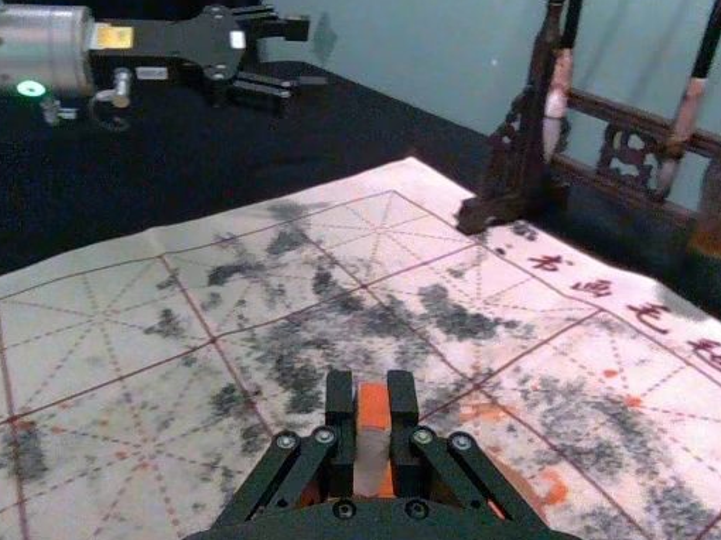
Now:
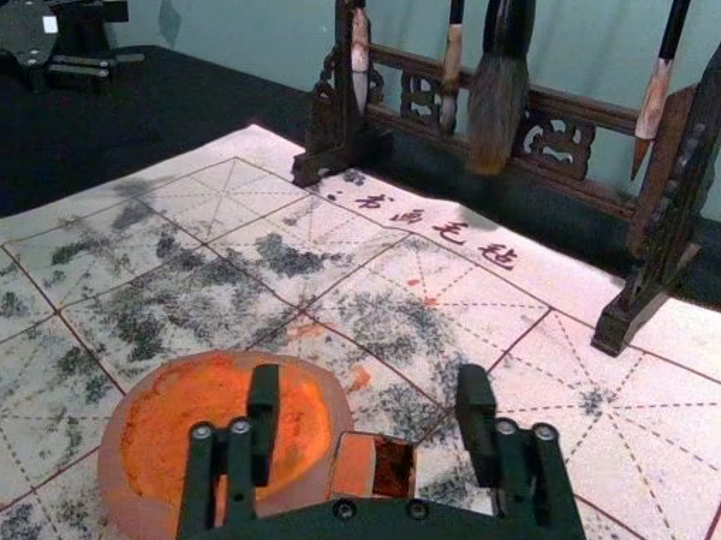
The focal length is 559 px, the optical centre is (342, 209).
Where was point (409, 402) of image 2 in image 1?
[620, 535]
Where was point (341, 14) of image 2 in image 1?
[540, 53]
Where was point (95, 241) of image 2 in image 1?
[250, 264]
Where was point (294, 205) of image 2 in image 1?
[459, 255]
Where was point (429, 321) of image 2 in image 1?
[635, 428]
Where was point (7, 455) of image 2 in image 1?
[161, 500]
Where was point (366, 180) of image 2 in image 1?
[539, 236]
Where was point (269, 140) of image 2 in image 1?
[427, 176]
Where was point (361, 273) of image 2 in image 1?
[545, 351]
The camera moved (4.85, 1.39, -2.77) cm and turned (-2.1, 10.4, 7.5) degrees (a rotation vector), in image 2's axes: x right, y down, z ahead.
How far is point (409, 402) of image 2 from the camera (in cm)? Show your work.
Match in image 1: (620, 535)
Lens distortion: small
Without the rotation = (620, 535) rotated by (2.1, -10.4, -7.5) degrees = (533, 457)
Disparity in x = 533 − 409 = 124 px
Pixels from centre = 533 − 342 = 191 px
Depth = (focal length × move right − pixels from centre × move ahead) ÷ disparity = (559 × 4.85 − 191 × (-2.77)) ÷ 124 = (2711.15 − (-529.07)) ÷ 124 = 3240.22 ÷ 124 = 26.1 cm
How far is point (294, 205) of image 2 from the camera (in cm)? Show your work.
Match in image 1: (459, 255)
Lens distortion: small
Without the rotation = (459, 255) rotated by (2.1, -10.4, -7.5) degrees = (360, 225)
Disparity in x = 360 − 294 = 66 px
Pixels from centre = 360 − 342 = 18 px
Depth = (focal length × move right − pixels from centre × move ahead) ÷ disparity = (559 × 4.85 − 18 × (-2.77)) ÷ 66 = (2711.15 − (-49.86)) ÷ 66 = 2761.01 ÷ 66 = 41.8 cm
